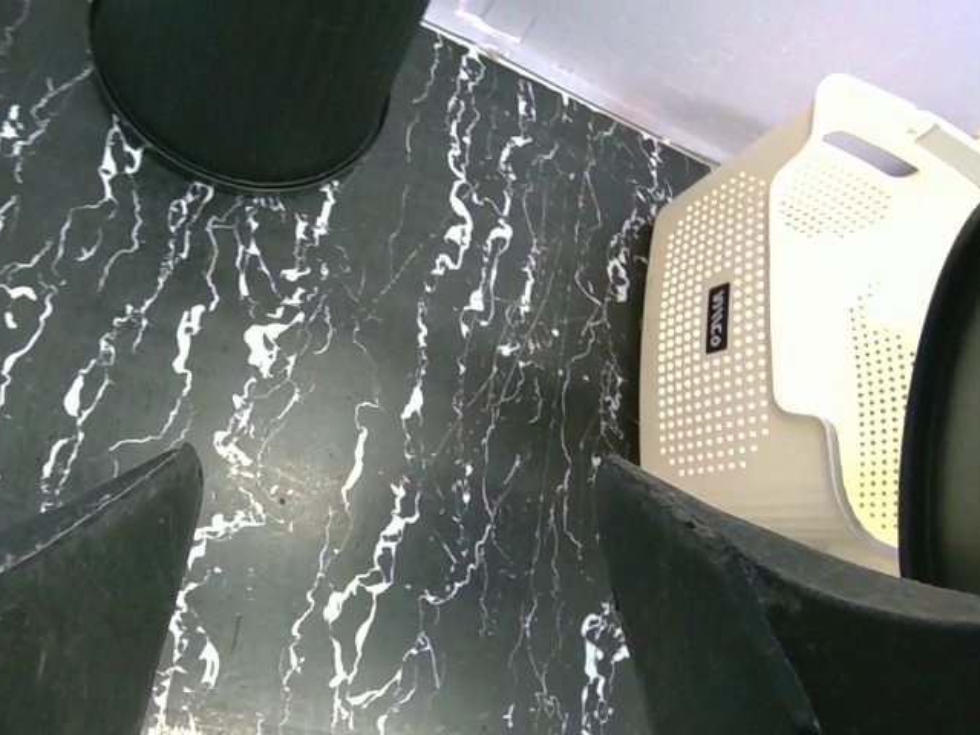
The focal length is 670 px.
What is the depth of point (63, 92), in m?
0.476
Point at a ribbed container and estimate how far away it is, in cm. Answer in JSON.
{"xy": [245, 83], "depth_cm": 41.3}
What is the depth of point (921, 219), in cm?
61.9
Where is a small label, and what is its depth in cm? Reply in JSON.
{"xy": [718, 294], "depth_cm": 54.7}
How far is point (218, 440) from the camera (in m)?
0.460
